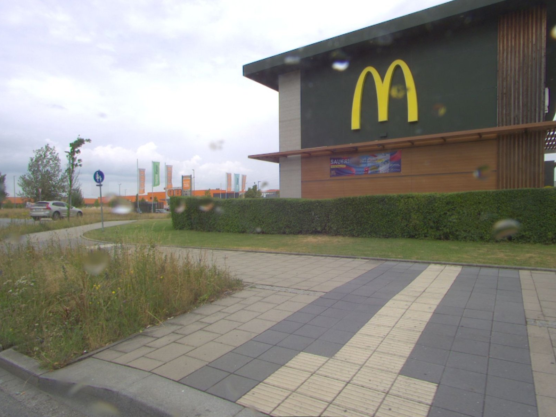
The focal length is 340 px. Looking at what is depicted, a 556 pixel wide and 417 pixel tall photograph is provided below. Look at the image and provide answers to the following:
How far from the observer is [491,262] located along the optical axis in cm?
635

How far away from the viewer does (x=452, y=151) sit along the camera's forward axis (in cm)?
1514

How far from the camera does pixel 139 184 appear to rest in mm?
61803

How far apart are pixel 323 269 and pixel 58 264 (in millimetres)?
4529

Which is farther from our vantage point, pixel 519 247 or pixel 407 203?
pixel 407 203

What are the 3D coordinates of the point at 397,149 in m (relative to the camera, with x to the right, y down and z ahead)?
(5.94, -2.81, 16.67)

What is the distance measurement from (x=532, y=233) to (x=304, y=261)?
6.20 meters

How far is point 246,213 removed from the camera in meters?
14.4

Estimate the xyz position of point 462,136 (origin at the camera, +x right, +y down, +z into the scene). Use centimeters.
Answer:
(806, -303, 1449)

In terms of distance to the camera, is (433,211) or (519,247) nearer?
(519,247)

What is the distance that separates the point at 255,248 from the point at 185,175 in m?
58.4

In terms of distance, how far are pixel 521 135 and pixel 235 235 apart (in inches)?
486

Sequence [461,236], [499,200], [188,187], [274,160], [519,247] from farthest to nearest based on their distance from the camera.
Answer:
1. [188,187]
2. [274,160]
3. [461,236]
4. [499,200]
5. [519,247]

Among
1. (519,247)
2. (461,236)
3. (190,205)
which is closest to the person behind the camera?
(519,247)

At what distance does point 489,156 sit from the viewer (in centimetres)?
1427

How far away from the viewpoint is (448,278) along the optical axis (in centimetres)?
554

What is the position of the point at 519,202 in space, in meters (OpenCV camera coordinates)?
(6.41, -0.15, 8.69)

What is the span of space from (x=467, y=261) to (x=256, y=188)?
49.3 m

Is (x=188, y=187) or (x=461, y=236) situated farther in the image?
(x=188, y=187)

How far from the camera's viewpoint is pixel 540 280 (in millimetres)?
5132

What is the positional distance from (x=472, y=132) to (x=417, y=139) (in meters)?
2.23

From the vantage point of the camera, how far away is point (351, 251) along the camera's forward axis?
8.55 m

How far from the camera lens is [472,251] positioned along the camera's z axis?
7.90 meters
